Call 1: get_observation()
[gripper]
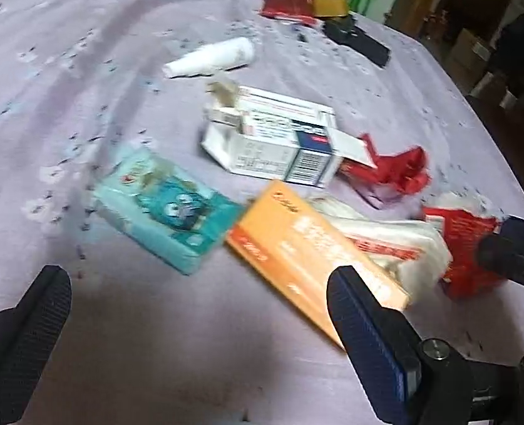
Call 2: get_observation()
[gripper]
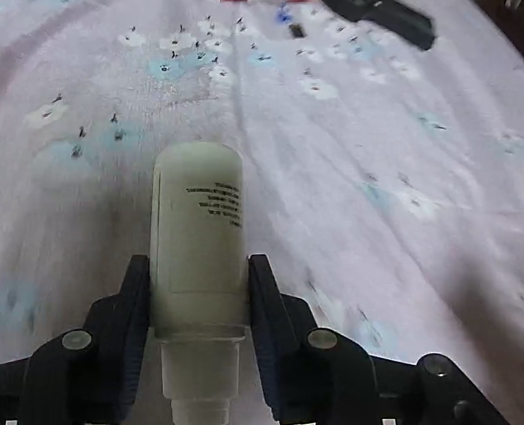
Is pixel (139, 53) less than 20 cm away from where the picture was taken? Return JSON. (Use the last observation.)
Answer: {"answer": false}
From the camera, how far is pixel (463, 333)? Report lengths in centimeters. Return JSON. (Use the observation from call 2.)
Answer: {"answer_cm": 18.0}
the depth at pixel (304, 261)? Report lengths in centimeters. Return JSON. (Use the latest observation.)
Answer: {"answer_cm": 18.5}
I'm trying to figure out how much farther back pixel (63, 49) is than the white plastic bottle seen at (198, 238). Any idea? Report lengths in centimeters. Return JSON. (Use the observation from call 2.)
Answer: {"answer_cm": 12.8}
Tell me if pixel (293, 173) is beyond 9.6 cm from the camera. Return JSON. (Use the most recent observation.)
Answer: {"answer": true}
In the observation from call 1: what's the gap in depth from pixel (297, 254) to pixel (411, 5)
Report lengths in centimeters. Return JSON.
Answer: {"answer_cm": 68.7}
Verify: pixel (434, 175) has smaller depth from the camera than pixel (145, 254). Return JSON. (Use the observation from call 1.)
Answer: {"answer": false}
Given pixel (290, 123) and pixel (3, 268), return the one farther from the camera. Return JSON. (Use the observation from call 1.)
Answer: {"answer": "pixel (290, 123)"}
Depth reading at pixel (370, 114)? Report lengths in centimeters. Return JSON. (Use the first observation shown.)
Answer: {"answer_cm": 41.5}
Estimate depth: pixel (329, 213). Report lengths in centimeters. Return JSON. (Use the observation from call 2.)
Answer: {"answer_cm": 20.3}
